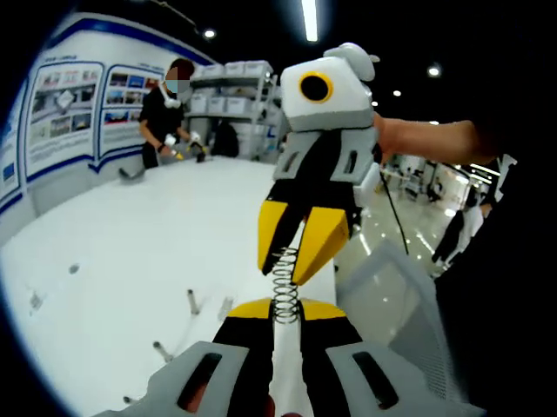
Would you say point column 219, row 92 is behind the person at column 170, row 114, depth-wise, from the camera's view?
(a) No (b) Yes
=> b
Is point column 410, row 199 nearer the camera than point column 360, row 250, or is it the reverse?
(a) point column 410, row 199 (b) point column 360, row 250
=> b
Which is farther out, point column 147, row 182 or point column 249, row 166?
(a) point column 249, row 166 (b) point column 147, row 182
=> a
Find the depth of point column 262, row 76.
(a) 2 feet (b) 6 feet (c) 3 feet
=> b
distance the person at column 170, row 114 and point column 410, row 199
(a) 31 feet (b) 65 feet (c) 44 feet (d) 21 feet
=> d
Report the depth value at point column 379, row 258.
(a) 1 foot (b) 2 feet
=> a
